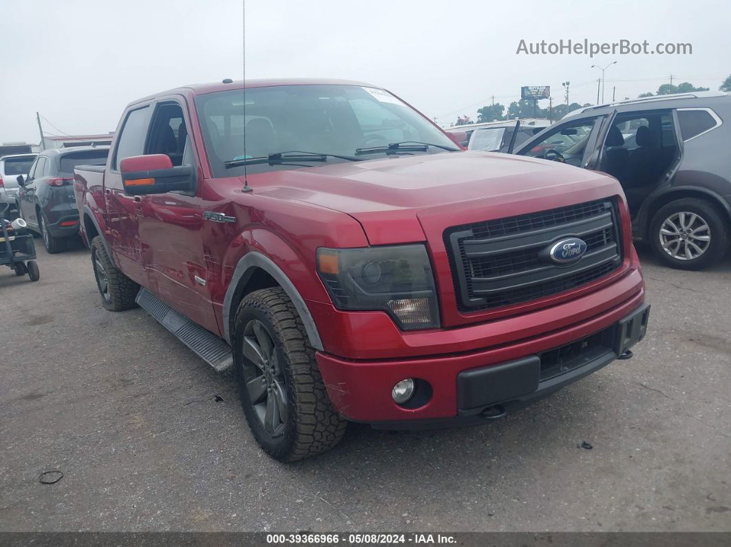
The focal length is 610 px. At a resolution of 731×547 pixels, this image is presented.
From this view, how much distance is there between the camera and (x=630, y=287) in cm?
300

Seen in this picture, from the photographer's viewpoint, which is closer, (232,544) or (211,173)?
(232,544)

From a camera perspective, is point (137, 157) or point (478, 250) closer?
point (478, 250)

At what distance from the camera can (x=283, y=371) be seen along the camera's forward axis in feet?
9.00

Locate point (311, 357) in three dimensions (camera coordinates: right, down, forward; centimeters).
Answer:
(-24, 37, 269)

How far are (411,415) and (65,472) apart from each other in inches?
74.6

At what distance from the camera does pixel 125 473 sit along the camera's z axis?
306 cm

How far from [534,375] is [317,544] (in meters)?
1.11

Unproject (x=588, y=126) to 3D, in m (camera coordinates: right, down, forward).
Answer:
(2.58, -1.69, 7.07)

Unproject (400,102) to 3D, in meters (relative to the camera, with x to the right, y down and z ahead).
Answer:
(0.26, -1.28, 4.56)

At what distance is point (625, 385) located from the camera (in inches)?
142

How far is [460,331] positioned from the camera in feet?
8.00

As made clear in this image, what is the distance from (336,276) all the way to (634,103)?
5.44 metres

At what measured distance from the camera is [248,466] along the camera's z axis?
120 inches

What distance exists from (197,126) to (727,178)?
15.9 feet

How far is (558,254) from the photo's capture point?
8.63 ft

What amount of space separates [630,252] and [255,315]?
192 cm

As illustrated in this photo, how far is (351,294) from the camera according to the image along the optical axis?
2.40m

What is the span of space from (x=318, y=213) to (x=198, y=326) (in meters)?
2.02

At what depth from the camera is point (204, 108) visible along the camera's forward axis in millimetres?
3771

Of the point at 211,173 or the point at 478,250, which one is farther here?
the point at 211,173
